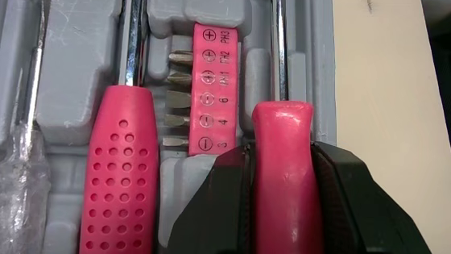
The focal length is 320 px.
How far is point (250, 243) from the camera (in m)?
0.08
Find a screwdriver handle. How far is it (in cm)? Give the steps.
Position in the image: (117, 227)
Edges: (83, 201), (155, 206)
Span in the image = sqrt((155 - 83)^2 + (206 - 201)^2) = 72 px
Physical span: about 2.0 cm
Depth = focal length * physical span / span in the image = 320 * 2.0 / 72 = 8.9 cm
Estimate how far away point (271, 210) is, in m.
0.08
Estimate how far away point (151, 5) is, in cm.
10.5
